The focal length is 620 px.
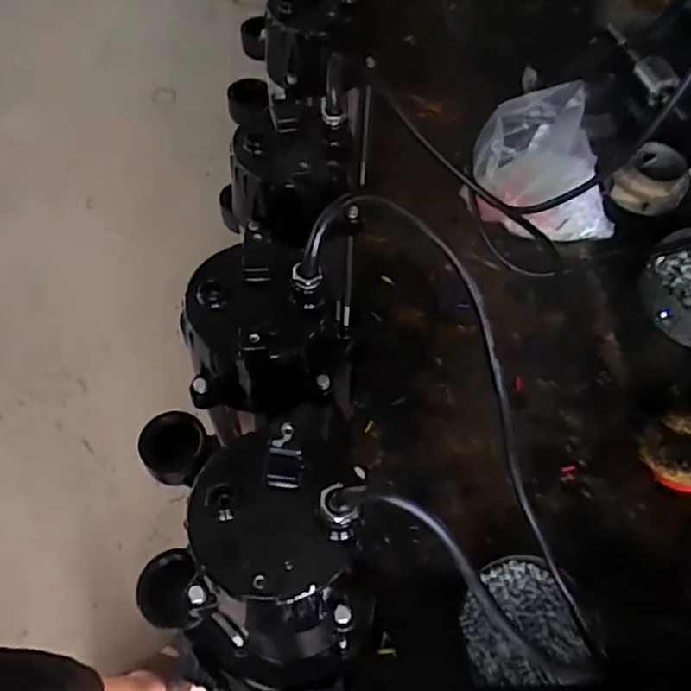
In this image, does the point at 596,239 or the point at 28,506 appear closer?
the point at 596,239

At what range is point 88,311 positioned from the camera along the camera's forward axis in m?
1.83

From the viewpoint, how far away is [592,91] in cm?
79.4

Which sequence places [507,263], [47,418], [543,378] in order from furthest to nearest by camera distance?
[47,418]
[507,263]
[543,378]

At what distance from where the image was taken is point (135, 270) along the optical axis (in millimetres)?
2015

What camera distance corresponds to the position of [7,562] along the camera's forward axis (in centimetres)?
142.8

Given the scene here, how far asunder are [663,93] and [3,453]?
1.47m

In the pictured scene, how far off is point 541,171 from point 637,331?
196 millimetres

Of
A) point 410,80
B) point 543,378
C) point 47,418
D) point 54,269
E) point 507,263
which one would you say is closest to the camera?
point 543,378

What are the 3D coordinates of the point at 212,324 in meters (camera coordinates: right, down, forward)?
(-0.077, -0.012, 0.361)

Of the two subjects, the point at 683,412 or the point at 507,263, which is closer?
the point at 683,412

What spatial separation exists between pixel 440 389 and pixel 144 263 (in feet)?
5.07

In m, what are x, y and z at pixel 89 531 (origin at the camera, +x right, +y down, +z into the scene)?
(-0.552, 0.401, 1.343)

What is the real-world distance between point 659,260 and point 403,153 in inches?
12.16

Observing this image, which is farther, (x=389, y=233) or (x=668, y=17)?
(x=668, y=17)

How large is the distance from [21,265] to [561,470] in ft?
5.82

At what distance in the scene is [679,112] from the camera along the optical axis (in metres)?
0.81

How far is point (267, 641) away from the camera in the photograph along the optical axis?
440 mm

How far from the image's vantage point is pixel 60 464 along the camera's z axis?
1404mm

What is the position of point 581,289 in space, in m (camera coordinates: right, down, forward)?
(0.253, -0.060, 0.666)

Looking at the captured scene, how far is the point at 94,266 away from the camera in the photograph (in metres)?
1.88

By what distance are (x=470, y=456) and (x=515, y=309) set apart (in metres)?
0.18

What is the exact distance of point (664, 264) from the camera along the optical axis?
69.0 centimetres
